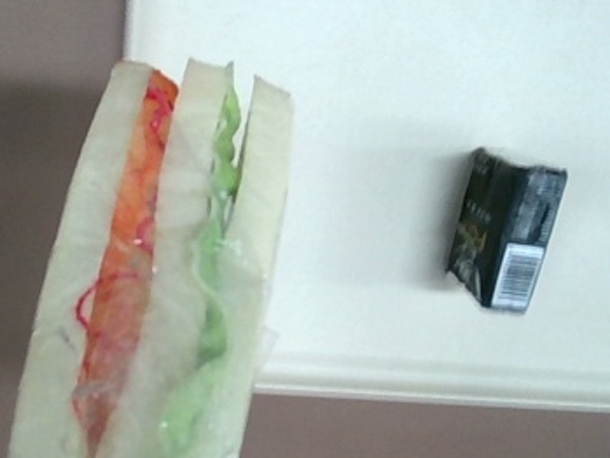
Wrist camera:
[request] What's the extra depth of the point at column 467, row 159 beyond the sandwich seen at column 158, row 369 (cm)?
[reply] Roughly 25.0 cm.
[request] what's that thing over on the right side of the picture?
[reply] a small black box with a barcode
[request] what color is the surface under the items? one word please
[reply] white
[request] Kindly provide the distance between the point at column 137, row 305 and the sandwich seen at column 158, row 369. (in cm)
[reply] Straight line: 1.5 cm.
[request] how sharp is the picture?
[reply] it's a bit soft and blurry, with fine details smeared.
